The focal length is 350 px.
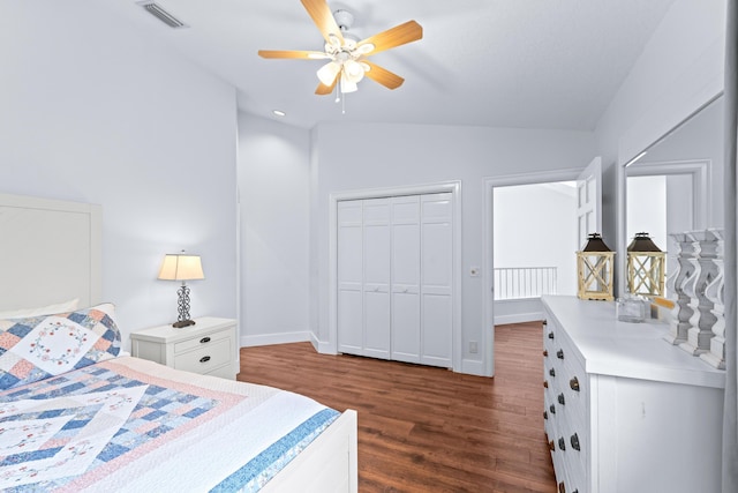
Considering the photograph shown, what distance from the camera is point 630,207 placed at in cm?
199

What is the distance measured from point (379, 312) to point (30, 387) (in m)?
3.06

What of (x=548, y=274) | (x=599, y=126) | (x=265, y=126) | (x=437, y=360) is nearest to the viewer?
(x=599, y=126)

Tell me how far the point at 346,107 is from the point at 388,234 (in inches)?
57.6

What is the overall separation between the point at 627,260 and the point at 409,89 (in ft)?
6.73

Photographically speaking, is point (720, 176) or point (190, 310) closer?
point (720, 176)

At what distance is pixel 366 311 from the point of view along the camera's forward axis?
13.8ft

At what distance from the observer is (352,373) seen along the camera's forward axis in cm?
365

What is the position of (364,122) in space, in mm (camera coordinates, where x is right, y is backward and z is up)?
(-48, -4109, 1454)

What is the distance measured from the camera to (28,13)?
2.10 meters

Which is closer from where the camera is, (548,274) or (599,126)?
(599,126)

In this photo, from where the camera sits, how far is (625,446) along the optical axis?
1075mm

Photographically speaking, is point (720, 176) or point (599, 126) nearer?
point (720, 176)

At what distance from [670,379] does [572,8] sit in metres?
1.71

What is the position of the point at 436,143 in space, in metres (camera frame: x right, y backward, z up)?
(0.73, -3.78, 1.11)

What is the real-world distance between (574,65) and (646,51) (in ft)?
1.18

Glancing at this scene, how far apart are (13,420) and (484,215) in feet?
11.5

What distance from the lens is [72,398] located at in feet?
4.71

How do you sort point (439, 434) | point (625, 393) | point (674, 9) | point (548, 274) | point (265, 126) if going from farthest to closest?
point (548, 274), point (265, 126), point (439, 434), point (674, 9), point (625, 393)

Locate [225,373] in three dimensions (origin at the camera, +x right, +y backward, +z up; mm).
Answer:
(-1201, -2916, -1061)

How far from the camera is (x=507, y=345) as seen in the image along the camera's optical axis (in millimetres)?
4738

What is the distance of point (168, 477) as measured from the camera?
3.06 feet

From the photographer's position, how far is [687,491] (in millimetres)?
1024
